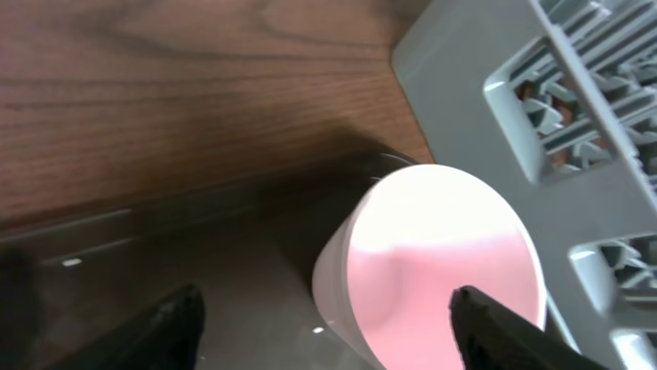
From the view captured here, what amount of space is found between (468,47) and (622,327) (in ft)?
0.517

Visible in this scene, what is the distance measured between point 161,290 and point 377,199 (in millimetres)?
118

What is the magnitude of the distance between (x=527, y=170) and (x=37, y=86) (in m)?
0.262

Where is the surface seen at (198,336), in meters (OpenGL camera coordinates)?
(-0.037, -0.042, -0.093)

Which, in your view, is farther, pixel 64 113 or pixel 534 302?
pixel 64 113

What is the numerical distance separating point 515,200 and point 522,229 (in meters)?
0.067

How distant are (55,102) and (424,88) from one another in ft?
0.707

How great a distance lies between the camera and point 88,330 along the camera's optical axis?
148 millimetres

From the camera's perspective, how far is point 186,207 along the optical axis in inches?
6.92

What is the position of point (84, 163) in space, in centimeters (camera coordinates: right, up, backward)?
(-12.7, 1.1, -16.9)

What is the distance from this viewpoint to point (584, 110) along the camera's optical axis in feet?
0.472

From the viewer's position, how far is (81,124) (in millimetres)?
175

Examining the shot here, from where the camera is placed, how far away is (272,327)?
16.8 cm

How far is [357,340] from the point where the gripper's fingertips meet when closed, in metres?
0.020

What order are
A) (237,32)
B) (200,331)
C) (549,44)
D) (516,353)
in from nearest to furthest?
(516,353) < (200,331) < (549,44) < (237,32)

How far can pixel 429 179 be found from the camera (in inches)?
4.82

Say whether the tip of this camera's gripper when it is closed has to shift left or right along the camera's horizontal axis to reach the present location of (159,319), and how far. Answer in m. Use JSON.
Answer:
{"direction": "left", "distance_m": 0.036}

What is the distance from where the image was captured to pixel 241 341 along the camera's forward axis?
16.3cm

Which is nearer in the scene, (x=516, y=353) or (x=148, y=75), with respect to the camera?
(x=516, y=353)

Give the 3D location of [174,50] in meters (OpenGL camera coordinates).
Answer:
(-0.096, 0.083, -0.203)

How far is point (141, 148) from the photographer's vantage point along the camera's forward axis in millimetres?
180

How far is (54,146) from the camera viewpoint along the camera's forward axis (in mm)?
168

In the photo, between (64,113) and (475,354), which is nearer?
(475,354)

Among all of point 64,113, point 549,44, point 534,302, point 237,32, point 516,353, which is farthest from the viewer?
point 237,32

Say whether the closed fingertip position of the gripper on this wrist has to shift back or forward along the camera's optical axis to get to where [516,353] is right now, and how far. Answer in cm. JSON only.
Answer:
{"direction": "back", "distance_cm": 2.8}

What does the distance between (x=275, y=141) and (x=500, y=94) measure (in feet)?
0.424

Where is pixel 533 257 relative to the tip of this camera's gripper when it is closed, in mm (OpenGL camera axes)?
(75, 8, -25)
